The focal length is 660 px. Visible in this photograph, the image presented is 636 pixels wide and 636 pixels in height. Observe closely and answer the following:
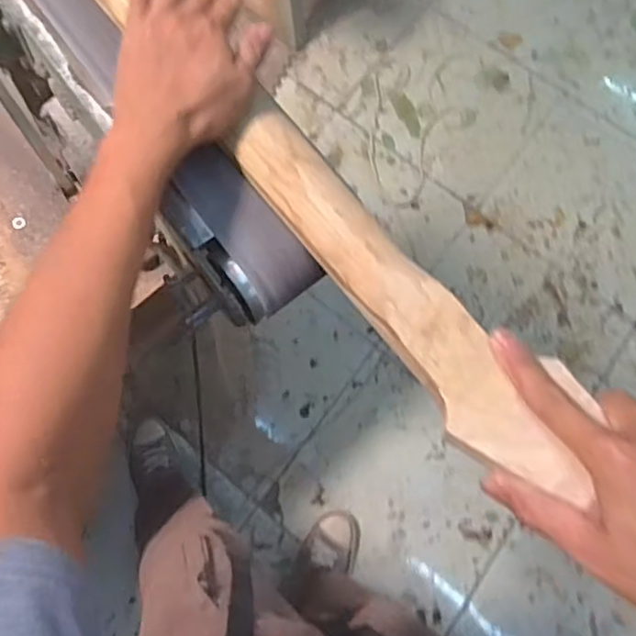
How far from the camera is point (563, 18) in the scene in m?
1.628

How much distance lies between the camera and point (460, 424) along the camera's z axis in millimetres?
421

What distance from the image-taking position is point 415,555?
4.585 ft

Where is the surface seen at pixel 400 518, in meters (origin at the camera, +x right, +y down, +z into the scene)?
(0.144, 0.369, 1.411)

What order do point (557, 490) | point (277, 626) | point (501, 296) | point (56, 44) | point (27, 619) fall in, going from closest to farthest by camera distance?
point (27, 619)
point (557, 490)
point (56, 44)
point (277, 626)
point (501, 296)

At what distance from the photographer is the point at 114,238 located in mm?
359

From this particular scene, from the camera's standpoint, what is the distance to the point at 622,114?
1626 mm

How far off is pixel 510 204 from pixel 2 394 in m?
1.407

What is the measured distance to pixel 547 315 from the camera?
5.018ft

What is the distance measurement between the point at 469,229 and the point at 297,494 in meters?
0.681

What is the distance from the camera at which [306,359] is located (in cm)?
142.2

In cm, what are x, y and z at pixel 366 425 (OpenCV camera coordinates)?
(8.6, 20.3, 143.2)

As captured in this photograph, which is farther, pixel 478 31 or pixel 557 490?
pixel 478 31

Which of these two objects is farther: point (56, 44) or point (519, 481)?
point (56, 44)

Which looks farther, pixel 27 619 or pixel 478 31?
pixel 478 31

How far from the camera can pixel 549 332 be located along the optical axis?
5.004ft

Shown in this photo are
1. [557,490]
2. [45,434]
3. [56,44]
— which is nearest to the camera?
[45,434]

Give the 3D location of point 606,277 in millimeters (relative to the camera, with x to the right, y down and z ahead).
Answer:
(608, -106, 1549)

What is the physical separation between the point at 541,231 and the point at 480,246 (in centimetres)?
14.5

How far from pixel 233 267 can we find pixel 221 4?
194 millimetres

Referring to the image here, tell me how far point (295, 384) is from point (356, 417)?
0.452ft

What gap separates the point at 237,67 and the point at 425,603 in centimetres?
119.6

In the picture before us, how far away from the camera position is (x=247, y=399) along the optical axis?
1.404 m
